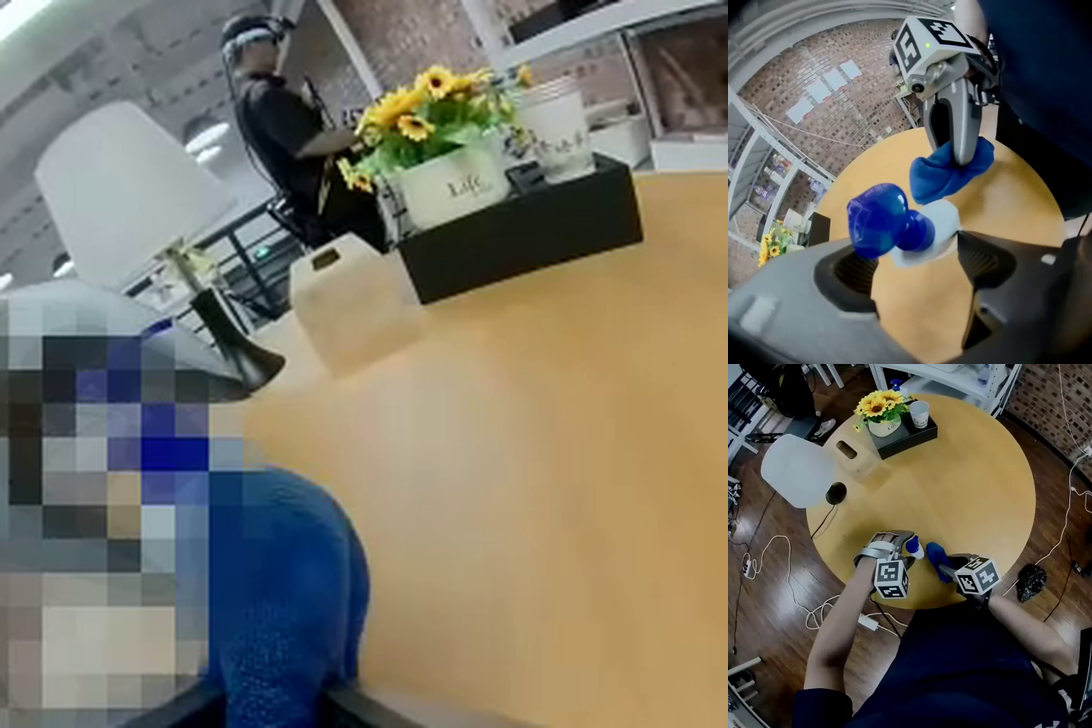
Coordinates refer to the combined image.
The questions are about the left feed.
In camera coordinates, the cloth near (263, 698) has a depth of 7 cm.
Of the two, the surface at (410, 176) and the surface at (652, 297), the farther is the surface at (410, 176).
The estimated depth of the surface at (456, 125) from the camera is 46 cm.
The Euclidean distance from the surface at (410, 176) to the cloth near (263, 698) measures 54 cm.
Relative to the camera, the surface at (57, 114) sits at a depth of 293 cm.
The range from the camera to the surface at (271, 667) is 8 cm.
